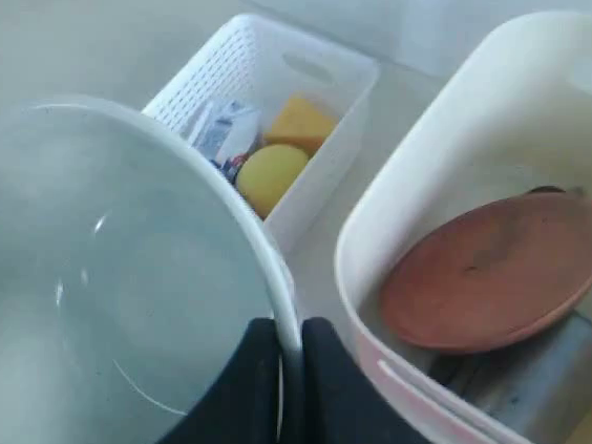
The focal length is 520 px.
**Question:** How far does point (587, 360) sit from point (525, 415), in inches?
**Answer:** 2in

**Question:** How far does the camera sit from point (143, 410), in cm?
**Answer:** 17cm

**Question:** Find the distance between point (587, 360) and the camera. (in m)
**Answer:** 0.30m

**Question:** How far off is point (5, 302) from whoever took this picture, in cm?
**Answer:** 17cm

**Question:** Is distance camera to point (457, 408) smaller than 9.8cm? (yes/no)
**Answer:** No

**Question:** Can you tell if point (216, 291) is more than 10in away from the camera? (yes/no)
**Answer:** No

